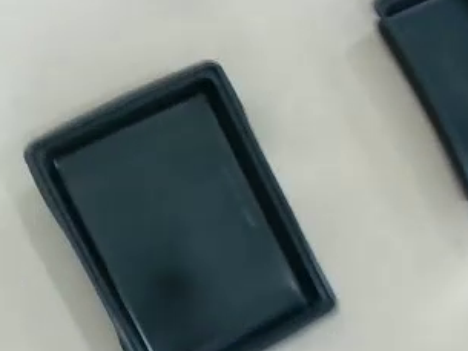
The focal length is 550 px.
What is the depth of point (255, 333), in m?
0.364
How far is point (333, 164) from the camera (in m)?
0.395
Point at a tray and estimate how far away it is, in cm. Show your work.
Position in the image: (161, 190)
Edge pixels: (89, 275), (275, 182)
Size in the image = sqrt((275 - 89)^2 + (275 - 182)^2) = 208 px
Physical size: about 13.2 cm
Distance = focal length * physical size / size in the image = 550 * 13.2 / 208 = 34.9 cm
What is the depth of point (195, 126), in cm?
37.5
